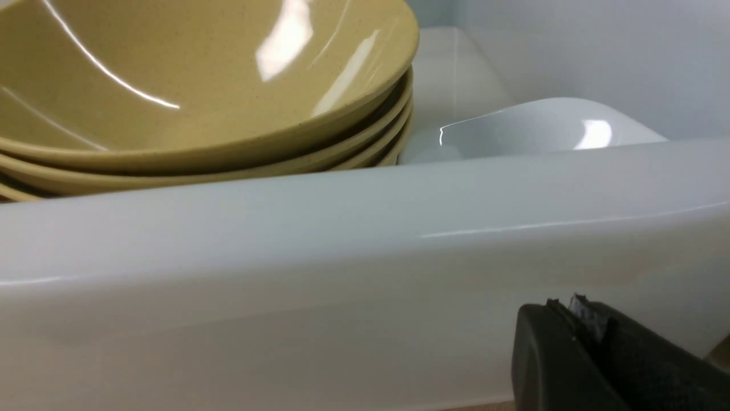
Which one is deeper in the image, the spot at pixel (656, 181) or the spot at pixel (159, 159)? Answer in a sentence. Ranking the spot at pixel (159, 159) and the spot at pixel (656, 181) by depth, the farther comes out as the spot at pixel (159, 159).
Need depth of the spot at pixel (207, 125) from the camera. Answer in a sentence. The estimated depth of the spot at pixel (207, 125) from the camera is 327 mm.
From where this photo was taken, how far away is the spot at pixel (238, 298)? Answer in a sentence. The camera is separated from the spot at pixel (238, 298) by 115 mm.
